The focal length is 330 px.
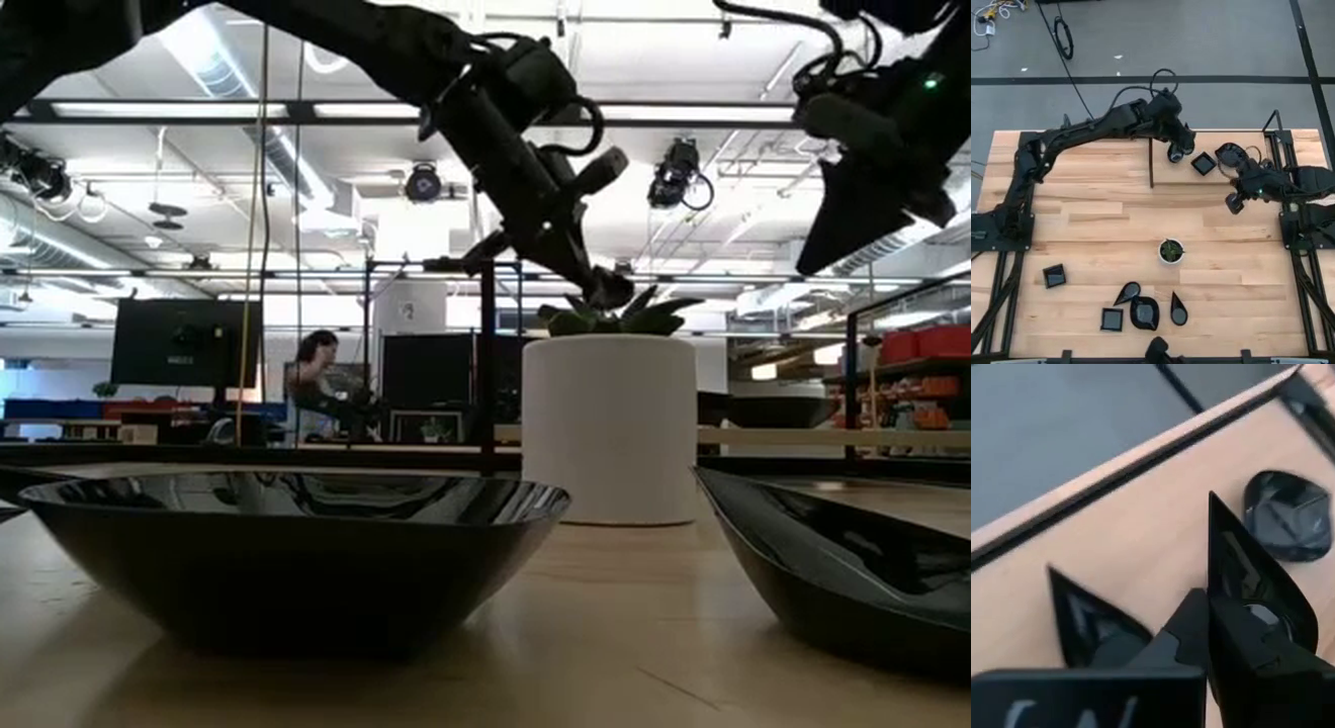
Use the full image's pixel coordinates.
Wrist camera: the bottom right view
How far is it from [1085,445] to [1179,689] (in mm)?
1355

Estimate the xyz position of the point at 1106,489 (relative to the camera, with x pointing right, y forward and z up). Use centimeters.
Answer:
(-3.7, 26.7, 4.5)

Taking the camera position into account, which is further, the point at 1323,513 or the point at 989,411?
the point at 989,411

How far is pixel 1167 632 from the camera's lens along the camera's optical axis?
7.3 cm

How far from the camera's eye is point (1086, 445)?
1302 millimetres

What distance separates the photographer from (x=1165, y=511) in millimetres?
270

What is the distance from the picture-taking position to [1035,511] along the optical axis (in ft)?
0.826

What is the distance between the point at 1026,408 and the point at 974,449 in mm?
255

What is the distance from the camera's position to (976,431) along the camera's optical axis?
47.08 inches

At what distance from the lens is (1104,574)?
0.784 ft

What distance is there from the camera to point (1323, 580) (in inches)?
11.54

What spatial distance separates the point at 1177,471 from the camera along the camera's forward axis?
0.942 feet

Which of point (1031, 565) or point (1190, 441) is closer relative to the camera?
point (1031, 565)

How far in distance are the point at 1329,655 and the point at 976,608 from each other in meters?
0.319

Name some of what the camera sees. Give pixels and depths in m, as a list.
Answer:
- glossy black teardrop plate [1258,591]: 0.110 m

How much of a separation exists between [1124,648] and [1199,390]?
1.622m

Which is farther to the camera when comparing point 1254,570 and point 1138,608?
point 1138,608

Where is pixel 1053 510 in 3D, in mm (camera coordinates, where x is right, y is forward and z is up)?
(-74, 253, 27)
